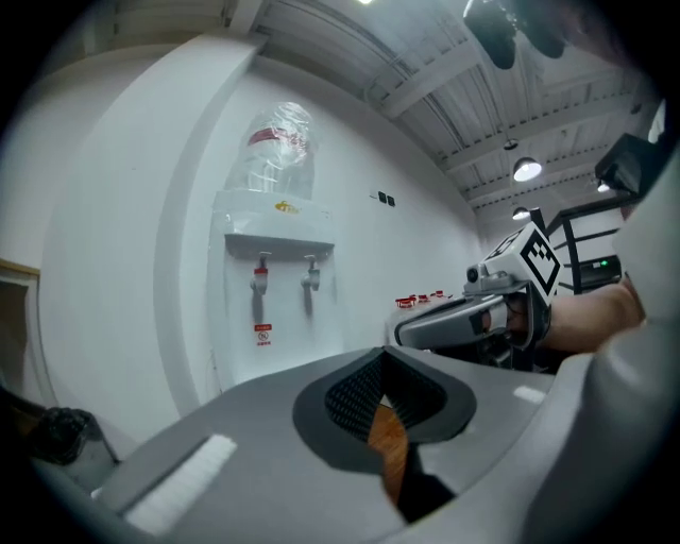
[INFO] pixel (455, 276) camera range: 89 in
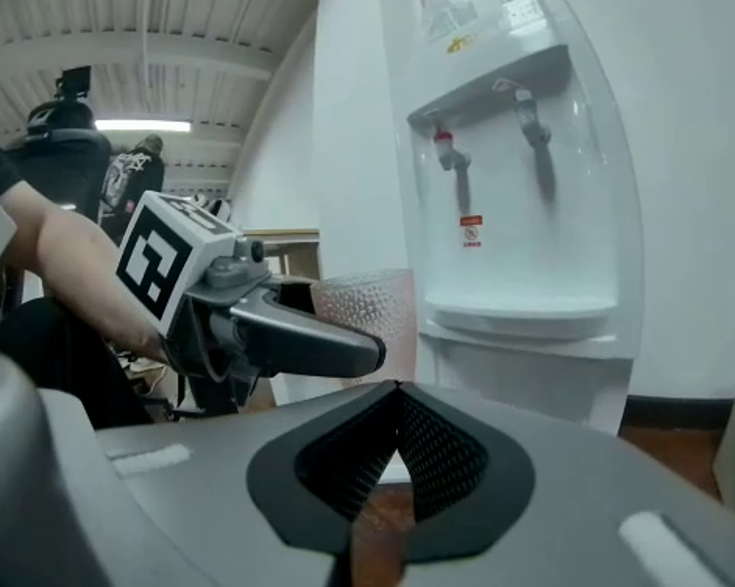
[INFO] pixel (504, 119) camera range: 9 in
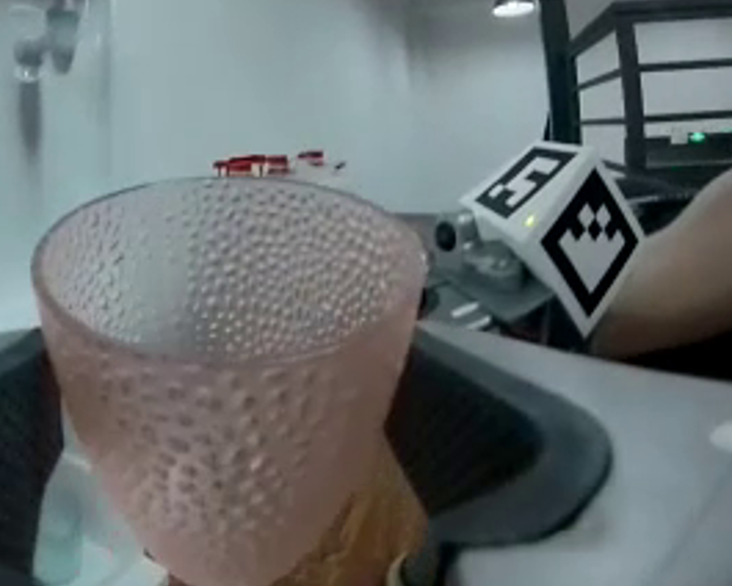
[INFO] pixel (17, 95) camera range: 8 in
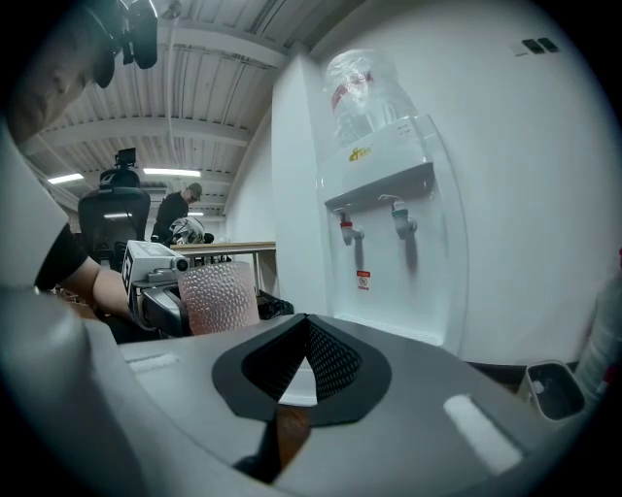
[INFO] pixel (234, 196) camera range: 135 in
